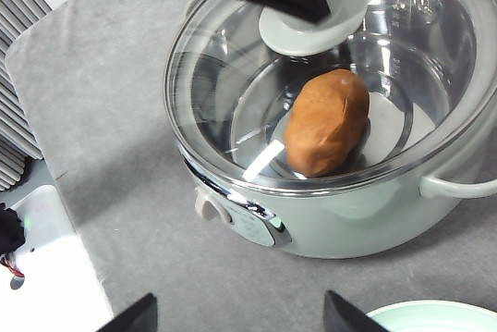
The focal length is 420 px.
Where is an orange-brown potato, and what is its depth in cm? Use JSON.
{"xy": [326, 124], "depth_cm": 31.2}
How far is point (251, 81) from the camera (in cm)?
41.9
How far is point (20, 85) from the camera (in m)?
0.623
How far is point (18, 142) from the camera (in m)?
1.548
